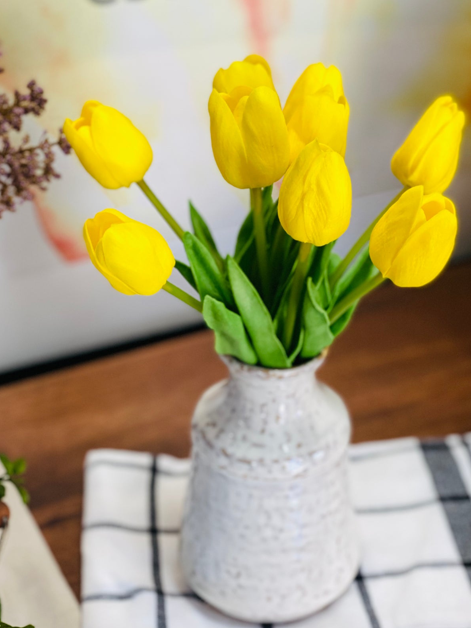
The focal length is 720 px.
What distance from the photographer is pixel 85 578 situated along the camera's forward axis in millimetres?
554

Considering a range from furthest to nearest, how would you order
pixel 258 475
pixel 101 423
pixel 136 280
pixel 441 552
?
pixel 101 423, pixel 441 552, pixel 258 475, pixel 136 280

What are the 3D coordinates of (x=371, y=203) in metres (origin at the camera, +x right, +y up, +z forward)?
(0.16, 0.13, 0.82)

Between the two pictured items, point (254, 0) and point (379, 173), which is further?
point (379, 173)

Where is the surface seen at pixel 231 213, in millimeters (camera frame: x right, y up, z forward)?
(-4, 108, 779)

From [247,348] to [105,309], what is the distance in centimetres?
39

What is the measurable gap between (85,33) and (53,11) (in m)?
0.03

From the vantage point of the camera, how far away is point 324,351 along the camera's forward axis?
0.46 m

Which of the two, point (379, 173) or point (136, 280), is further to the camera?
point (379, 173)

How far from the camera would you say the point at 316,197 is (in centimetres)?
35

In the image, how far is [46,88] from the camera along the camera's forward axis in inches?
25.0

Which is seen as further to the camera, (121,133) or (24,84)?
(24,84)

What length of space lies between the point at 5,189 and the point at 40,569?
0.30m

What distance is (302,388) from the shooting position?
1.55 ft

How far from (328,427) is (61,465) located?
0.96 feet

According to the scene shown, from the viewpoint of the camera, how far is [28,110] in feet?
1.56

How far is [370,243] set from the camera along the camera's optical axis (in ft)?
1.22

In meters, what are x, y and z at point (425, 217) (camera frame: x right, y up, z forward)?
(0.09, 0.05, 0.36)

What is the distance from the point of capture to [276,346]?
0.43 metres

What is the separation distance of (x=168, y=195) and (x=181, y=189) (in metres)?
0.01

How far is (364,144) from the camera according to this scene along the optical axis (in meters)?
0.80

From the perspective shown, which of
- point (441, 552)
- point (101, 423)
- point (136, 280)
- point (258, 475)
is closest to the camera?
point (136, 280)

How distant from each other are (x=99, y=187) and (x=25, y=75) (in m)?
0.13
